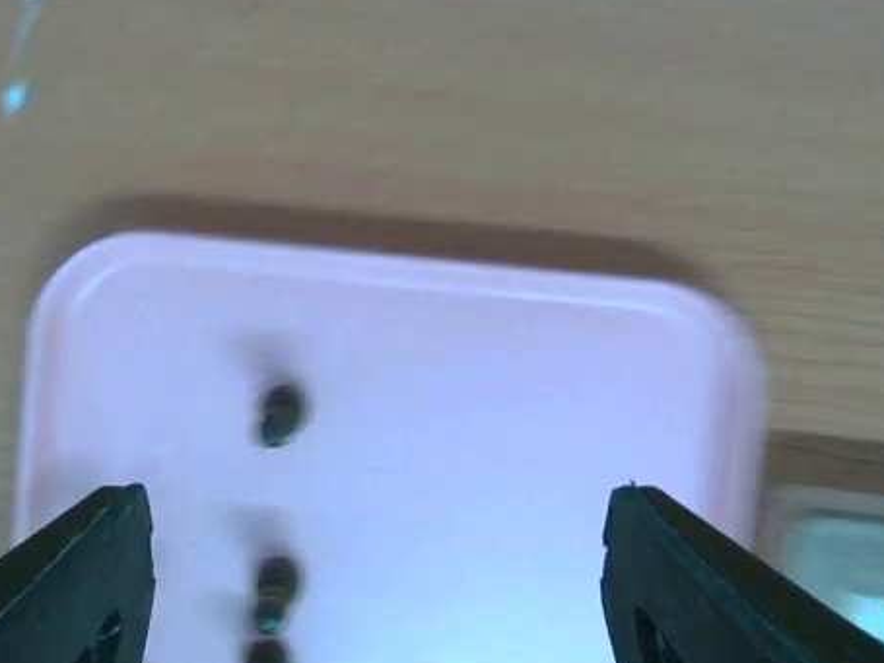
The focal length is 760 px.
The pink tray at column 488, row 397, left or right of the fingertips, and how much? right by 34 millimeters
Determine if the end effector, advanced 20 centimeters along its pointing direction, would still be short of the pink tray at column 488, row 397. nope
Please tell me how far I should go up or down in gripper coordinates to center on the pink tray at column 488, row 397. down by 67 millimeters
